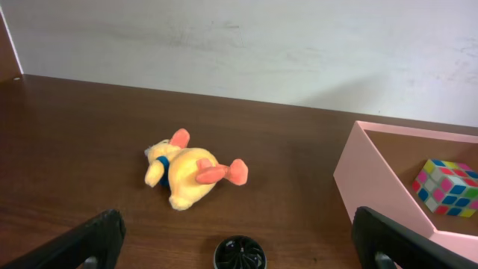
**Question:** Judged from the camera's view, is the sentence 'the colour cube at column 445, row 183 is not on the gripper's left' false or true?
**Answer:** True

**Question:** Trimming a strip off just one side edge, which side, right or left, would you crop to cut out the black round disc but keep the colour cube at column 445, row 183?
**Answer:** Left

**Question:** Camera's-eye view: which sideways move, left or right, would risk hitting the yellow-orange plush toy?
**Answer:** Left

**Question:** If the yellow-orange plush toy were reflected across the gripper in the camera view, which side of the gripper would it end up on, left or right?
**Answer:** Right

